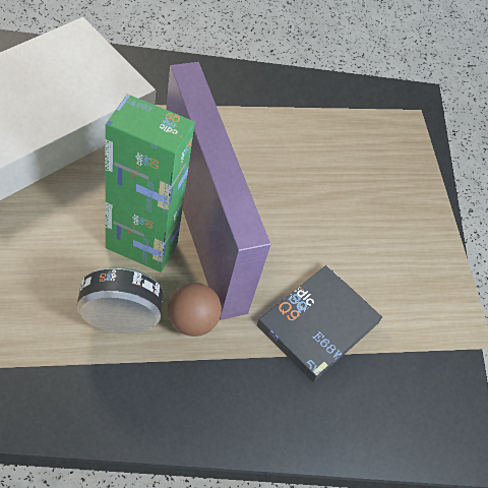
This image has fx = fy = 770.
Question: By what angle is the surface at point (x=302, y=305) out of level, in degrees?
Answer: roughly 0 deg

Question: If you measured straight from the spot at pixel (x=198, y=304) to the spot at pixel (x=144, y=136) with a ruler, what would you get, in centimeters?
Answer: roughly 18.8 cm

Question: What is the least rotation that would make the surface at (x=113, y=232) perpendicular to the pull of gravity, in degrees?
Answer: roughly 90 deg

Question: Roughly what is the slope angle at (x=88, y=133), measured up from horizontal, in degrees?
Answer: roughly 90 deg

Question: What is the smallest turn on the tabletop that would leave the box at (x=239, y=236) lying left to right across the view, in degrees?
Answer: roughly 72 deg

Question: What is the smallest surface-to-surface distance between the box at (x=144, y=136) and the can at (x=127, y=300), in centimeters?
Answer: roughly 4.7 cm

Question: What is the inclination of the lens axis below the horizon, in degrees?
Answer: roughly 56 deg

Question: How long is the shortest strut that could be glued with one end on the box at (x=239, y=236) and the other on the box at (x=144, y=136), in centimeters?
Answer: roughly 1.9 cm

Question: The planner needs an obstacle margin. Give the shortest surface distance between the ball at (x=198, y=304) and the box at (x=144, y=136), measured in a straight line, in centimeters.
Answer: roughly 4.1 cm

